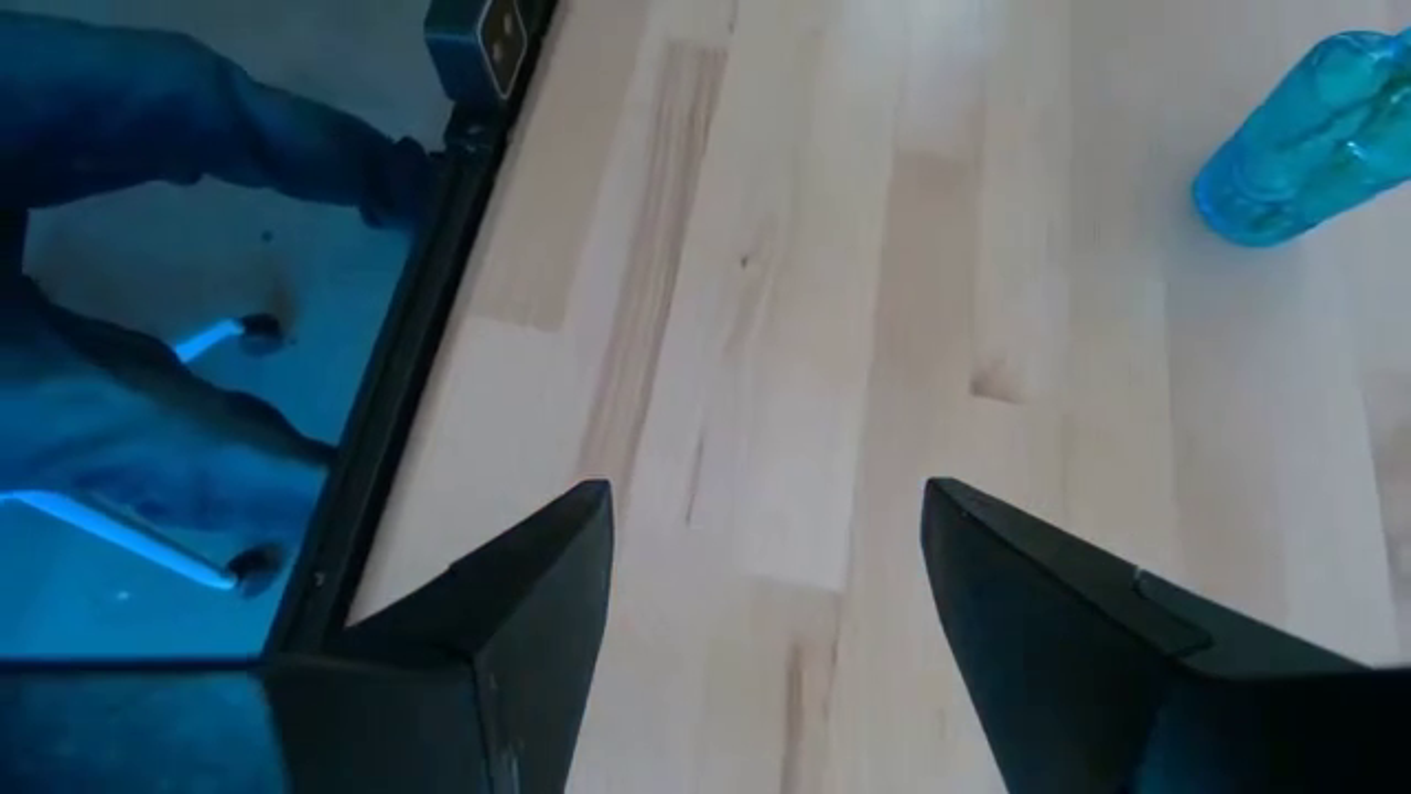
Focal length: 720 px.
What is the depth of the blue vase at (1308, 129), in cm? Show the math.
Real size ≈ 6.5 cm
Edge pixels: (1284, 81), (1348, 209)
Apparent size = √((1348 - 1284)² + (209 - 81)²) = 143 px
Depth = focal length · real size / apparent size = 720 · 6.5 / 143 = 32.7 cm
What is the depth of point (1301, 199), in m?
0.326
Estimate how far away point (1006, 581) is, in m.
0.084
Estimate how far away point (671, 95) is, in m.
0.376
